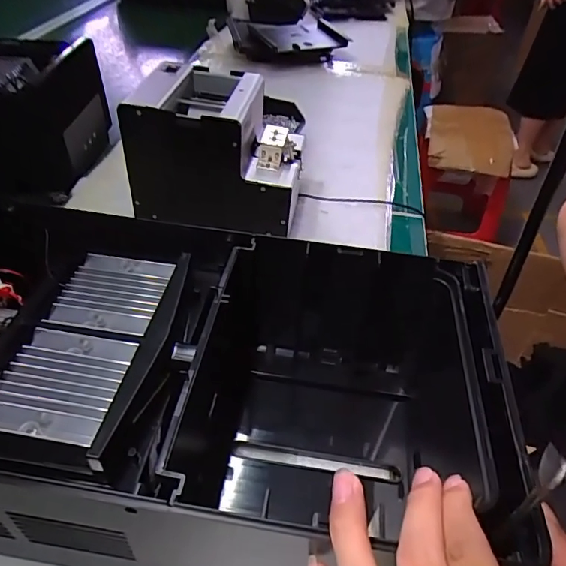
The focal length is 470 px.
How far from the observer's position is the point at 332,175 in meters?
0.676

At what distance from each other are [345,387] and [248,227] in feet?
0.744

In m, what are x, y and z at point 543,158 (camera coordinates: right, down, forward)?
(1.189, -0.570, 2.161)

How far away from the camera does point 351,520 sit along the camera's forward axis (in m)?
0.186

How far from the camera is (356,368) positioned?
406 mm

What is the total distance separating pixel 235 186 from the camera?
1.644 feet

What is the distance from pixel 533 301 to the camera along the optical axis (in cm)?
118.0

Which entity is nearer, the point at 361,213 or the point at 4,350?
the point at 4,350

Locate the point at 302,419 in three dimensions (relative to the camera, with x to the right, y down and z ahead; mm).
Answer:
(21, 146, 507)

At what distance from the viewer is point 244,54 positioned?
3.197ft

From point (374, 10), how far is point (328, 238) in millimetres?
954

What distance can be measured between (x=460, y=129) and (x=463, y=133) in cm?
2.3

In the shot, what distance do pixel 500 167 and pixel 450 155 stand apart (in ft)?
0.509

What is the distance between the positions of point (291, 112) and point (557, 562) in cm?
62.5

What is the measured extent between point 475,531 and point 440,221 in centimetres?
184.1

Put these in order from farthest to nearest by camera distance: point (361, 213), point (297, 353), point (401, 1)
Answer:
point (401, 1) > point (361, 213) > point (297, 353)

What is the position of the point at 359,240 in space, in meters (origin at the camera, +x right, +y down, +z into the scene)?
(0.096, -0.053, 0.596)

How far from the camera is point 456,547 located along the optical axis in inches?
7.05

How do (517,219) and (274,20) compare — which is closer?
(274,20)

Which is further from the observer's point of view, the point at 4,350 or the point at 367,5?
the point at 367,5

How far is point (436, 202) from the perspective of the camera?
6.276 feet

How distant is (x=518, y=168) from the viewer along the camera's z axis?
211.0 cm

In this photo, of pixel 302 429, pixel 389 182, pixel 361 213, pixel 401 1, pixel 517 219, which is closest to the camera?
pixel 302 429
